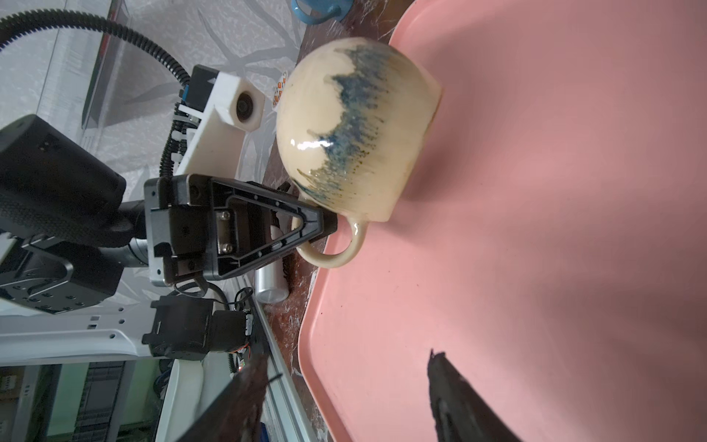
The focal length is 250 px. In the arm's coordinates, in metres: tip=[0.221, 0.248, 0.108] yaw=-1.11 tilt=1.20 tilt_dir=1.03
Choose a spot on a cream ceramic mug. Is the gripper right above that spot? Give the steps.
Cream ceramic mug: pixel (359, 100)
Going straight down, the gripper lands at: (473, 358)
Error right in the picture ≈ 0.022 m (measured parallel to the ground, though from here the point appears left of the landing spot)
Error up in the picture ≈ 0.107 m
Picture right, in the arm's axes = (cos(yaw), sin(yaw)) = (cos(-1.11), sin(-1.11)) = (0.445, -0.896)
Picture up, in the arm's axes = (-sin(yaw), cos(yaw)) = (0.896, 0.445)
Move = error right * picture right + error up * picture up = 0.022 * (0.445, -0.896) + 0.107 * (0.896, 0.445) = (0.106, 0.028) m
New position = tip + move = (0.221, 0.248) + (0.106, 0.028) = (0.327, 0.276) m
Distance to move = sqrt(0.106^2 + 0.028^2) = 0.110 m
Lined up (within 0.02 m)? 0.110 >= 0.02, so no
